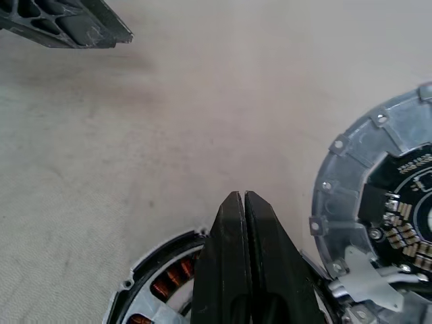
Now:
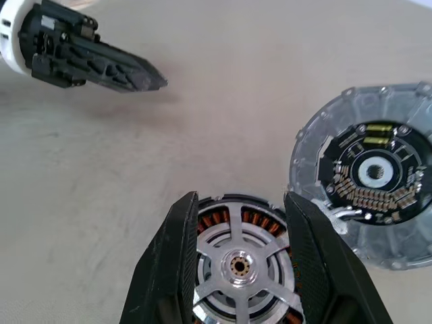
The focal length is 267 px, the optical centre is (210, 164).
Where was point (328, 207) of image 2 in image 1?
[372, 262]
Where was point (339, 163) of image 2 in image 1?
[396, 197]
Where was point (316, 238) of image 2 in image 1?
on the gripper
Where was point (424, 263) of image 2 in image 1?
out of view
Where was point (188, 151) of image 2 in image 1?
[161, 143]
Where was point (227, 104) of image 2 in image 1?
[215, 78]
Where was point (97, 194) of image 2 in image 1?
[24, 205]
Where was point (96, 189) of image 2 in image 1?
[23, 197]
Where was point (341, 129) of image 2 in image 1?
[408, 147]
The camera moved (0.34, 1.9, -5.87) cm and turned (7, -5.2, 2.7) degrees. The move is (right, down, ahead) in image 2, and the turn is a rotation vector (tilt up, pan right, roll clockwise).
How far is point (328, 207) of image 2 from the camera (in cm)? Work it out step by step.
Match in image 1: (372, 262)
Lens distortion: small
Without the rotation = (372, 262) rotated by (-7, 5.2, -2.7) degrees = (424, 299)
Parallax in x = 424 - 328 = 96 px
Pixels from centre = 424 - 210 = 214 px
Depth = (focal length * move right - pixels from centre * move ahead) / parallax = (267 * 0.34 - 214 * (-5.87)) / 96 = (90.78 - (-1256.18)) / 96 = 1346.96 / 96 = 14.0 cm
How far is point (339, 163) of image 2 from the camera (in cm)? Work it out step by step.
Match in image 1: (396, 197)
Lens distortion: small
Without the rotation = (396, 197) rotated by (-7, 5.2, -2.7) degrees = (442, 224)
Parallax in x = 442 - 339 = 103 px
Pixels from centre = 442 - 210 = 232 px
Depth = (focal length * move right - pixels from centre * move ahead) / parallax = (267 * 0.34 - 232 * (-5.87)) / 103 = (90.78 - (-1361.84)) / 103 = 1452.62 / 103 = 14.1 cm
